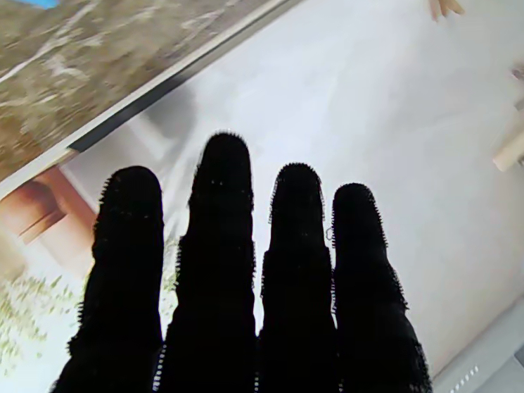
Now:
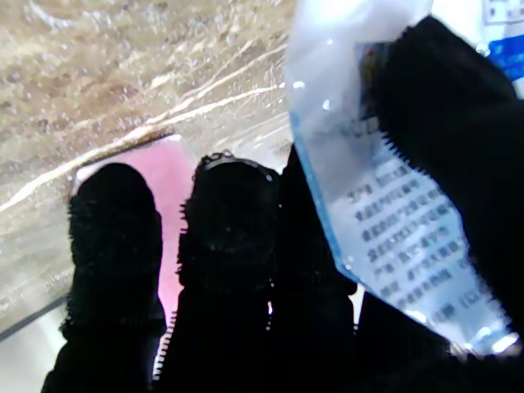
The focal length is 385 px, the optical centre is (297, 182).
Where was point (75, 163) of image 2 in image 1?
out of view
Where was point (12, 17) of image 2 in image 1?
out of view
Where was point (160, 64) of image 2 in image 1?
out of view
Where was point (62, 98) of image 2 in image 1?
out of view
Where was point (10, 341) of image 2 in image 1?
[108, 142]
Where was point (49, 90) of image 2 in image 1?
out of view
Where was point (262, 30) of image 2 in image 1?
out of view
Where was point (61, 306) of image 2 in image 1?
[146, 112]
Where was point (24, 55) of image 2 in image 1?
out of view
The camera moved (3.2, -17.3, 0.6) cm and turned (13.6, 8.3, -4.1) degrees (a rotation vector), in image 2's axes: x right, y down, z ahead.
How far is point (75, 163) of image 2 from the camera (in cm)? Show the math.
Match in image 1: out of view, so can't triangulate
Depth by eye: about 16.6 cm
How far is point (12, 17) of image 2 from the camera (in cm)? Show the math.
Match in image 1: out of view, so can't triangulate
Depth by eye: about 8.3 cm
